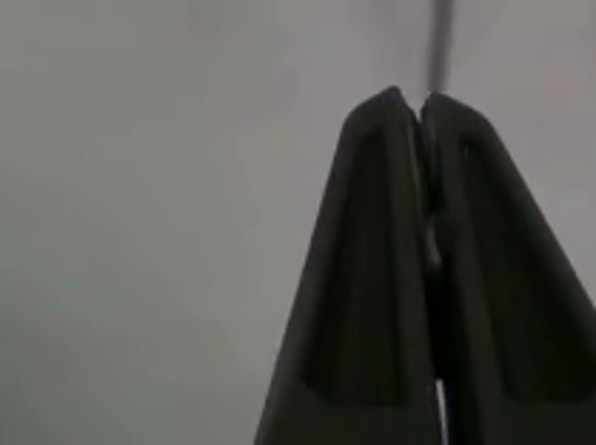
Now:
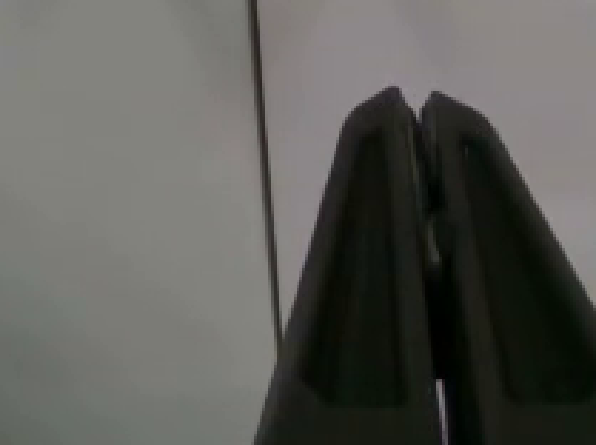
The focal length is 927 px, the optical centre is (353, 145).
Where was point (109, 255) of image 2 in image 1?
[243, 260]
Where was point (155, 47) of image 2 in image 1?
[332, 52]
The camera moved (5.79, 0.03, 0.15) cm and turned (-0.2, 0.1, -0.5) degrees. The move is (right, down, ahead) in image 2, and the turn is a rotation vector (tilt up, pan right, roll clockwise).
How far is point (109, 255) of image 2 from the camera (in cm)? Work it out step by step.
In image 1: (243, 260)
Lens distortion: small
Without the rotation = (243, 260) rotated by (0.2, -0.1, 0.5) degrees = (240, 256)
Shift in x = 240 - 109 = 131 px
Pixels from centre = 240 - 353 = -113 px
Depth = (focal length * move right - pixels from centre * move ahead) / shift = (927 * 5.79 - (-113) * 0.15) / 131 = (5367.33 - (-16.95)) / 131 = 5384.28 / 131 = 41.1 cm
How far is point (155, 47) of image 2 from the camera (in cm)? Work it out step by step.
In image 1: (332, 52)
Lens distortion: small
Without the rotation = (332, 52) rotated by (0.2, -0.1, 0.5) degrees = (331, 49)
Shift in x = 331 - 155 = 176 px
Pixels from centre = 331 - 353 = -22 px
Depth = (focal length * move right - pixels from centre * move ahead) / shift = (927 * 5.79 - (-22) * 0.15) / 176 = (5367.33 - (-3.3)) / 176 = 5370.63 / 176 = 30.5 cm
